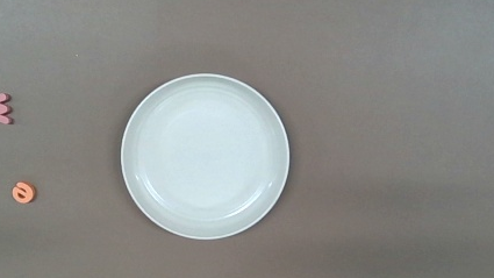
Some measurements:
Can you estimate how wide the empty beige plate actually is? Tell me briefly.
Width-wise, the empty beige plate comes in at 20.0 cm.

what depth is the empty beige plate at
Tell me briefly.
Along the camera's viewing axis, the empty beige plate is 55.1 cm out.

